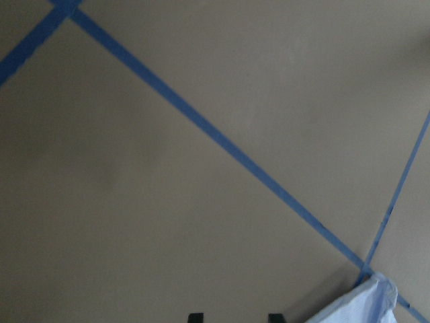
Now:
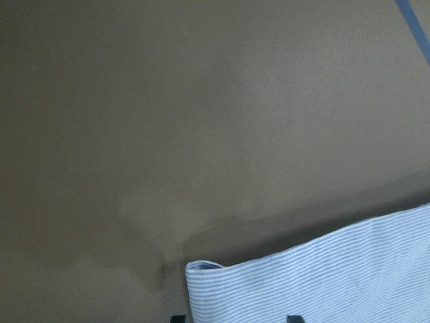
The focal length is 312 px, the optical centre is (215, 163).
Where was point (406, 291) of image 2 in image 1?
out of view
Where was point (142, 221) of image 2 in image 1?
out of view
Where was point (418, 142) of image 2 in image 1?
[302, 286]
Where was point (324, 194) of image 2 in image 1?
out of view
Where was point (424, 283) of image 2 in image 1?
out of view
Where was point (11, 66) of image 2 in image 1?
out of view
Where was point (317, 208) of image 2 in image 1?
out of view
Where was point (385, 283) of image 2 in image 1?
out of view
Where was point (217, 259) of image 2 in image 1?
out of view
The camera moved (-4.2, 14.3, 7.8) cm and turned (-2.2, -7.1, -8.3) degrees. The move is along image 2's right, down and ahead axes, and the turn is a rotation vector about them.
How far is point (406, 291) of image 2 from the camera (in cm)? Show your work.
Same point in image 1: out of view, so can't triangulate
Estimated depth: about 24.5 cm
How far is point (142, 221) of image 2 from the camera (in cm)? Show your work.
Same point in image 1: out of view, so can't triangulate
Estimated depth: about 16.1 cm
